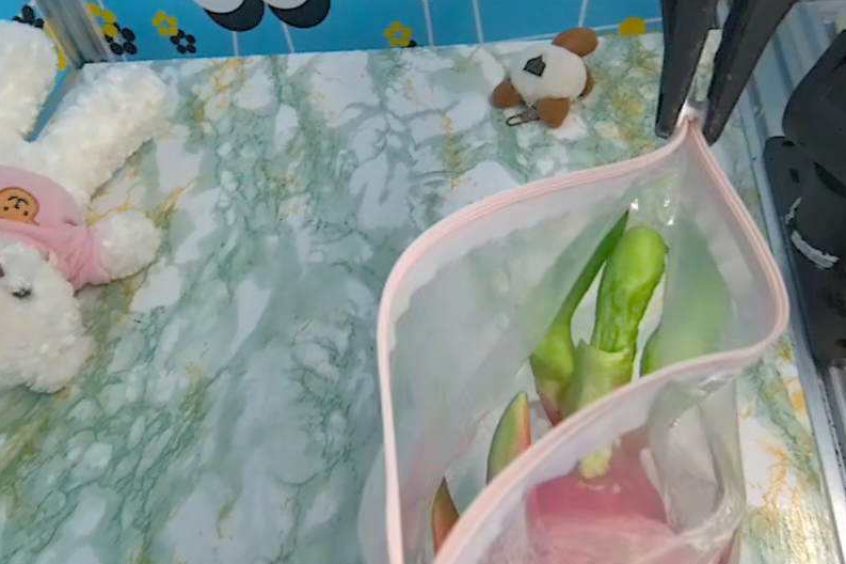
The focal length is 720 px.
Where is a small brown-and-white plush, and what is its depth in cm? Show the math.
Location: (544, 81)
Opposite edges: (521, 54), (587, 95)
Size in the image = √((587 − 521)² + (95 − 54)²) = 78 px
True size ≈ 7.0 cm
Depth = focal length × true size / size in the image = 720 × 7.0 / 78 = 64.6 cm
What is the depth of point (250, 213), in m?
0.644
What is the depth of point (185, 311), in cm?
58.3
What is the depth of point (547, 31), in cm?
80.4
